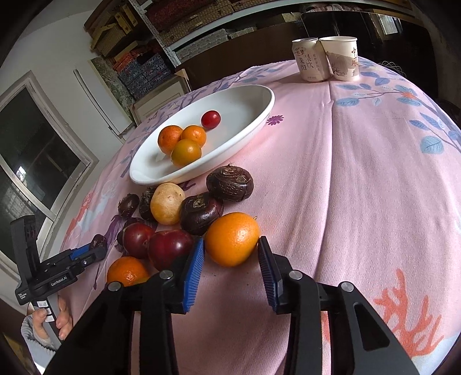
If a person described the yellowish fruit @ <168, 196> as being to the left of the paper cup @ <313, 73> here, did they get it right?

yes

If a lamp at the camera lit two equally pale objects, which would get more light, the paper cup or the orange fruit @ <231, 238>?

the orange fruit

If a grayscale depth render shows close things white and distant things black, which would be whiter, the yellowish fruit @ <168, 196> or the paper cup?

the yellowish fruit

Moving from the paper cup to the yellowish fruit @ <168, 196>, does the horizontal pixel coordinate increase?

no

